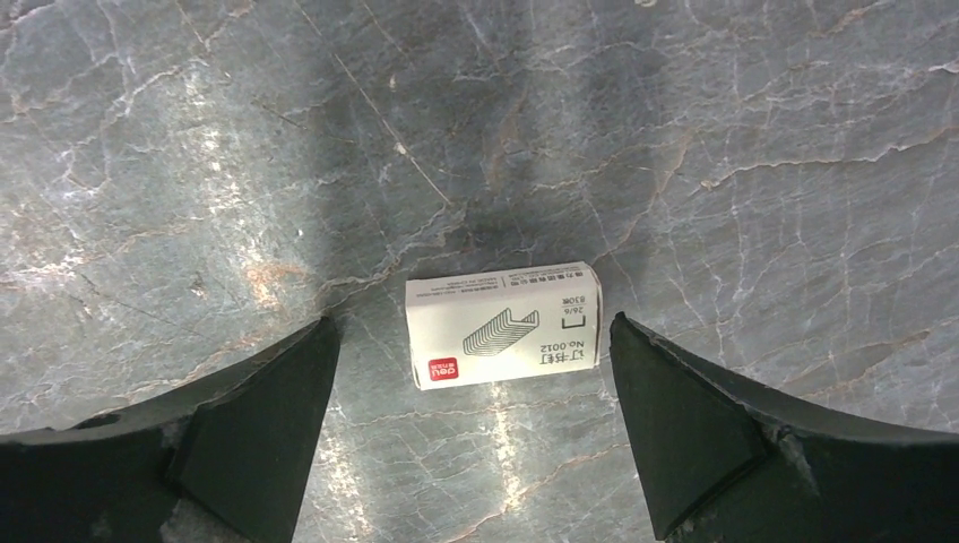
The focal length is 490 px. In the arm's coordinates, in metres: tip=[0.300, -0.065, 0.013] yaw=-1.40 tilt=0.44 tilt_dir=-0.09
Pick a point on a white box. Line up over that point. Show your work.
White box: at (504, 325)
Where the gripper would land: (471, 328)
Offset right in the image ≈ 0.008 m
Offset up in the image ≈ 0.007 m
Image right, in the arm's axes = (cos(yaw), sin(yaw)) = (cos(-1.40), sin(-1.40)) = (0.170, -0.985)
Image up, in the arm's axes = (-sin(yaw), cos(yaw)) = (0.985, 0.170)
Move = offset right × image right + offset up × image up = 0.008 × (0.170, -0.985) + 0.007 × (0.985, 0.170) = (0.008, -0.007) m
Target = tip + move = (0.300, -0.065) + (0.008, -0.007) = (0.308, -0.072) m
Distance to move = √(0.008² + (-0.007)²) = 0.011 m
Lined up before moving (within 0.02 m)? 0.011 < 0.02, so yes
